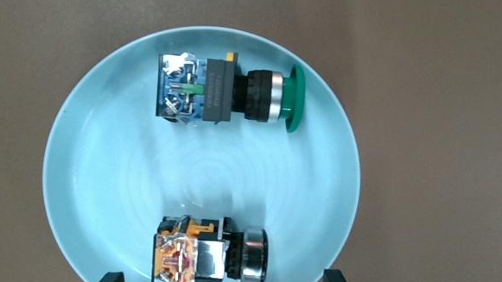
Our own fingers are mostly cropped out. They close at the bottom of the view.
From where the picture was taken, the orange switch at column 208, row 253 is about 193 mm away.
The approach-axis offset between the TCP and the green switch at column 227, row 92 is 20 mm.
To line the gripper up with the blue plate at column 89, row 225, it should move 89 mm left and 12 mm up.
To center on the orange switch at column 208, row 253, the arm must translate left.
